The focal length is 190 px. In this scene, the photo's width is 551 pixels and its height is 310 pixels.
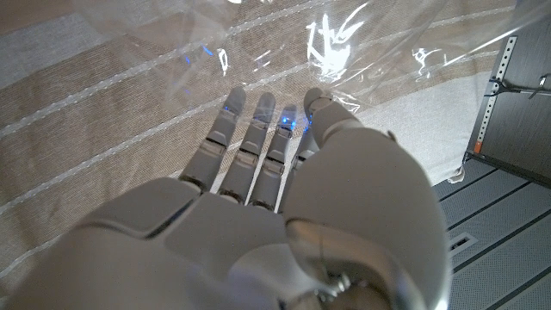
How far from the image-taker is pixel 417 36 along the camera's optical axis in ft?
1.668

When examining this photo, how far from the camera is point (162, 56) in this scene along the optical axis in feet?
1.225

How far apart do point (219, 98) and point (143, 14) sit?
182 millimetres

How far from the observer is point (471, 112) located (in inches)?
26.38

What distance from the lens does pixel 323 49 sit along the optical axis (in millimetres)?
456

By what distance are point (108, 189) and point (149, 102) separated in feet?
0.715

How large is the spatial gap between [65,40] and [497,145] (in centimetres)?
240.6

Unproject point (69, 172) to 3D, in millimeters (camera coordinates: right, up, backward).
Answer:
(-435, -26, -409)

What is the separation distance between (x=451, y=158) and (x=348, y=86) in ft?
1.900

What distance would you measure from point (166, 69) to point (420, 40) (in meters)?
0.641

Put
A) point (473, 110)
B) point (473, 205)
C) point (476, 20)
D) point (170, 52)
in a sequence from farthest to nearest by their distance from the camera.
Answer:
point (473, 205)
point (473, 110)
point (476, 20)
point (170, 52)

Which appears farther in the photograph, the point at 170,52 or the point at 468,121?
the point at 468,121

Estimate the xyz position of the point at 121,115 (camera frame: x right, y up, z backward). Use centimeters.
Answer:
(-31.0, 8.4, -39.4)

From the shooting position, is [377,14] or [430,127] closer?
[377,14]

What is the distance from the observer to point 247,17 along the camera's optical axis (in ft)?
1.274

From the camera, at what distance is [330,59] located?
0.470m

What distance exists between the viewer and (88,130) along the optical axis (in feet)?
1.273

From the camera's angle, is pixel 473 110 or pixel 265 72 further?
pixel 473 110

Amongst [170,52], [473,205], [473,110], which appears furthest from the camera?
[473,205]

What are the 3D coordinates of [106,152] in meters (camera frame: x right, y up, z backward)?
(-0.359, 0.014, -0.413)

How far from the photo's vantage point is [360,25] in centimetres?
45.9

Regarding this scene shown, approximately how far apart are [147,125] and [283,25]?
0.356m

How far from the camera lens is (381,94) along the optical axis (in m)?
0.549
